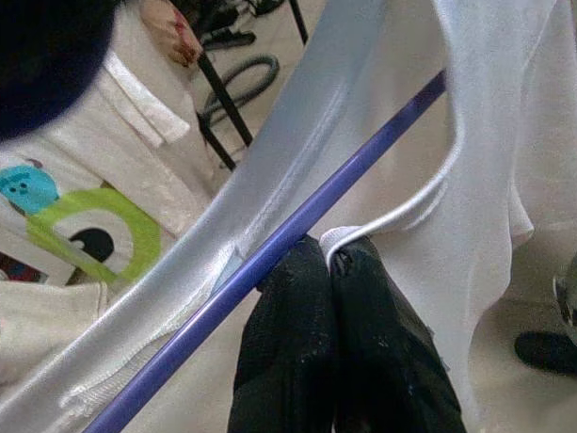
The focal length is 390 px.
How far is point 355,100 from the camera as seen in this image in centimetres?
11.3

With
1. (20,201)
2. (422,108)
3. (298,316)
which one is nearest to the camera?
(298,316)

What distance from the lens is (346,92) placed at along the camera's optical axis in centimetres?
11.2

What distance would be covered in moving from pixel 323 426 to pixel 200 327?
0.114ft

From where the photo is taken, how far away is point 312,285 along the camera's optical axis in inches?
2.77

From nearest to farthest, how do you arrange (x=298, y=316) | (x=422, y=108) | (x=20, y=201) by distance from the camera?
(x=298, y=316) < (x=422, y=108) < (x=20, y=201)

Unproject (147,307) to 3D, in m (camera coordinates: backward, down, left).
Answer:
(-0.107, 0.026, 0.040)

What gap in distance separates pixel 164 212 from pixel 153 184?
73 millimetres

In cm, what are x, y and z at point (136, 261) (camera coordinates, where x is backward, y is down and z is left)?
(-75.9, 8.9, 30.2)

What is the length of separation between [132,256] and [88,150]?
0.243 m

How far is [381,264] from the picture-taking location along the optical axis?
0.078 metres

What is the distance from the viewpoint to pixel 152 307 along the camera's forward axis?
10.7cm

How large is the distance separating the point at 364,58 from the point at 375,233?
5.3cm

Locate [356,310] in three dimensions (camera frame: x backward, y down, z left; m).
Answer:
(-0.065, 0.016, -0.012)

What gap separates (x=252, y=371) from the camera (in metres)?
0.061

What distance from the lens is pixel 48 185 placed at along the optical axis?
0.591 m

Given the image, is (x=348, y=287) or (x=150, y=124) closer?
(x=348, y=287)

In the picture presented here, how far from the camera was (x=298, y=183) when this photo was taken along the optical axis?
11.1 cm

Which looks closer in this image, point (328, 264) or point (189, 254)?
point (328, 264)

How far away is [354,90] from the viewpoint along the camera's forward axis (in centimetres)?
11.2

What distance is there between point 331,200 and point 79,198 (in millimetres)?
636

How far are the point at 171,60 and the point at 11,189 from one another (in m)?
0.325

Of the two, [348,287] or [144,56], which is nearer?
[348,287]
